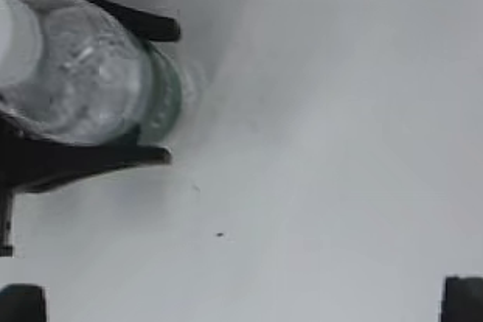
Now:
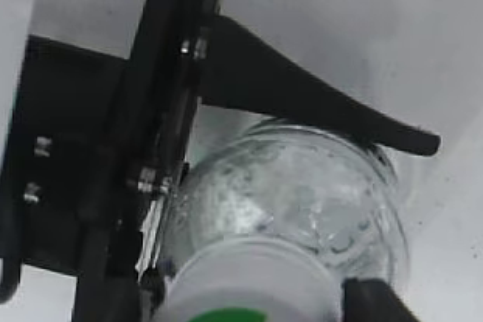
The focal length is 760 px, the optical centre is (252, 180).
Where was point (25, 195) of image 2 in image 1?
out of view
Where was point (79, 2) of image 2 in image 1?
out of view
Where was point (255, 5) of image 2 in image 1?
out of view
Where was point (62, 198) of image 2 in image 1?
out of view
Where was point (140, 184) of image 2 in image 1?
out of view
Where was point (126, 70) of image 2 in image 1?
out of view
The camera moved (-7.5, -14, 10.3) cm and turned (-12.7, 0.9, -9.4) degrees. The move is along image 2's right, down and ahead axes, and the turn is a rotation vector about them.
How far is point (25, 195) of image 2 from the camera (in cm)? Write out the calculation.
In image 1: out of view, so can't triangulate
Depth ~ 19.4 cm
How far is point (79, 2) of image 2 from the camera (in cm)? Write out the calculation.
In image 1: out of view, so can't triangulate
Depth ~ 28.6 cm
